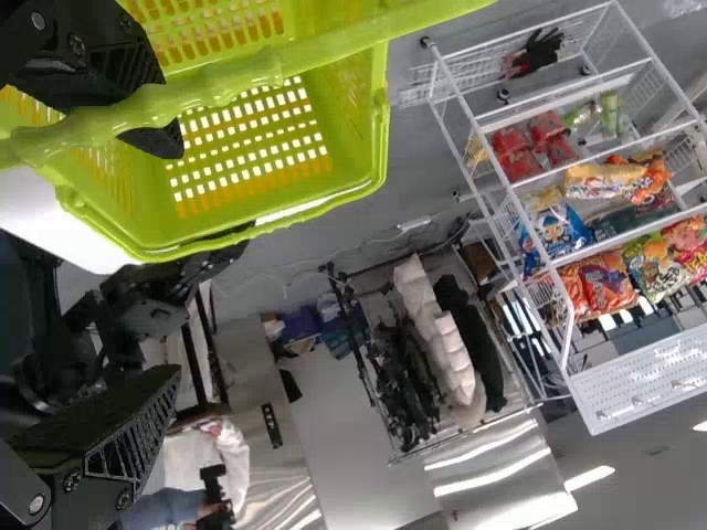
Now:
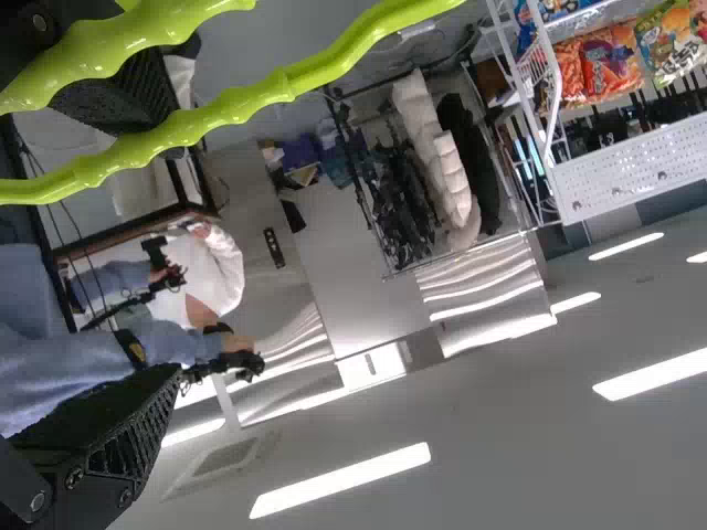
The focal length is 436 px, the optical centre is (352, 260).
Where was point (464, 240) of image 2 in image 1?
[470, 418]
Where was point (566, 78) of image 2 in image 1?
[572, 297]
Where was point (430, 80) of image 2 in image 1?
[424, 260]
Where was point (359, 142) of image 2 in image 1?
[359, 317]
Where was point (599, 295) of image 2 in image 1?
[613, 470]
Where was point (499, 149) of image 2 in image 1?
[495, 325]
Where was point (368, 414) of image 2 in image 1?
out of view
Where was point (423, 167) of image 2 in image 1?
[424, 343]
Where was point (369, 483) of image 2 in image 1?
out of view
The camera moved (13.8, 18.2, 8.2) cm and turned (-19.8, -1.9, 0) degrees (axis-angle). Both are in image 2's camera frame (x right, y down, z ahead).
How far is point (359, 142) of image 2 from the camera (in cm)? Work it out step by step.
In image 1: (359, 317)
Lens distortion: small
Corrected for the turn = (359, 317) rotated by (19.8, 1.9, 0) degrees = (374, 164)
Parallax in y = 164 - 142 = 22 px
Pixels from centre = 164 - 260 = -96 px
Depth = (focal length · move down - pixels from centre · move ahead) / parallax = (436 · 18.2 - (-96) · 8.2) / 22 = (7935.2 - (-787.2)) / 22 = 8722.4 / 22 = 396.5 cm
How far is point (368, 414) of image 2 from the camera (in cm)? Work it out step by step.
In image 1: out of view, so can't triangulate
Depth ≈ 395.1 cm
